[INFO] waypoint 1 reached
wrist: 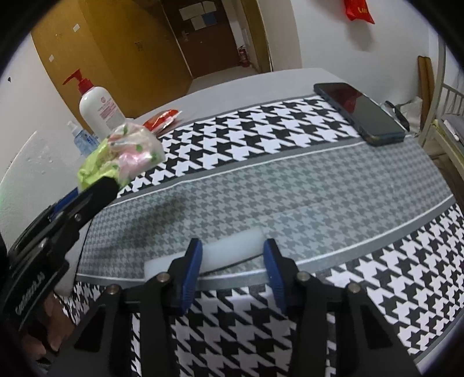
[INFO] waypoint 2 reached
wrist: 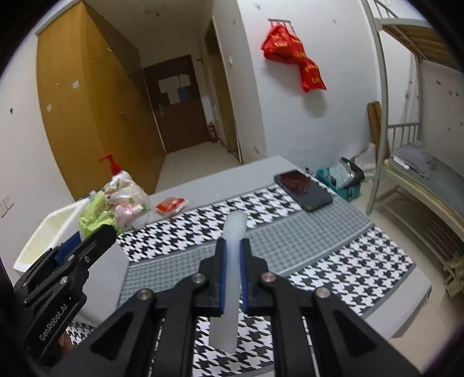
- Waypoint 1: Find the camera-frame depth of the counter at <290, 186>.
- The counter at <290, 186> is at a depth of 0.155 m.
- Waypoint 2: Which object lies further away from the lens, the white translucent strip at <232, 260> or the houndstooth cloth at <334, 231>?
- Of the two, the white translucent strip at <232, 260> and the houndstooth cloth at <334, 231>, the farther is the houndstooth cloth.
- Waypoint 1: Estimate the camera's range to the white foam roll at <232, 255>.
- Seen from the camera, the white foam roll at <232, 255> lies at a depth of 0.128 m.
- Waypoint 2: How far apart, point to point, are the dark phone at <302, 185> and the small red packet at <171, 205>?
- The distance separating the dark phone at <302, 185> and the small red packet at <171, 205> is roughly 0.325 m.
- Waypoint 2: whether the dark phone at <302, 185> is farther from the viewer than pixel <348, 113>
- no
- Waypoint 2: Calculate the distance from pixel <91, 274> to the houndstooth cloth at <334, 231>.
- Between pixel <91, 274> and the houndstooth cloth at <334, 231>, the distance is 0.423 m.
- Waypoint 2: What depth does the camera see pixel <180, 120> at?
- Pixel <180, 120> is at a depth of 3.427 m.
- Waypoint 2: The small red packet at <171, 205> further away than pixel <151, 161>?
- no
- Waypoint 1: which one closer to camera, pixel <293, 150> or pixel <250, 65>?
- When pixel <293, 150> and pixel <250, 65> are compared by distance to the camera, the closer is pixel <293, 150>.
